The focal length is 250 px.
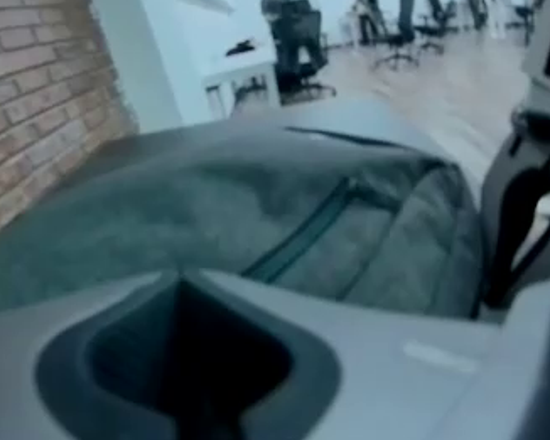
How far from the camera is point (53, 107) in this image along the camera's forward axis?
16.81 inches

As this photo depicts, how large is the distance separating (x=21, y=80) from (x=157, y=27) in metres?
0.551

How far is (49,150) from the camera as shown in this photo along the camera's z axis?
1.428 ft

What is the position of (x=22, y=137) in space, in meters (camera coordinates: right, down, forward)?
(-0.543, -0.155, 0.351)

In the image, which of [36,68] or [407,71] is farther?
[407,71]

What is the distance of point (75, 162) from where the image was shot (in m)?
0.527

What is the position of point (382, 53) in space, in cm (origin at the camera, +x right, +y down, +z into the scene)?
(214.9, -278.5, 411.0)

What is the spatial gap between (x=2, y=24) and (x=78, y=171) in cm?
42.8

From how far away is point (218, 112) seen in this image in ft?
6.699

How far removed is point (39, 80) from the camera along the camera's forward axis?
0.368 metres

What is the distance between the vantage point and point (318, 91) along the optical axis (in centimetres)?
304.1

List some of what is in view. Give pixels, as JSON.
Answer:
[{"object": "bag", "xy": [309, 206]}]

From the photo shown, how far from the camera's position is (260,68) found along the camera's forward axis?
137.6 centimetres

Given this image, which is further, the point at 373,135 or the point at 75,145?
the point at 75,145

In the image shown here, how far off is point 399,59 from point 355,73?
97.4cm

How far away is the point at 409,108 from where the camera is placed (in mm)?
2424

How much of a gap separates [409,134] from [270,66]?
1228 mm

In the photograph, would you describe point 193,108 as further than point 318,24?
No
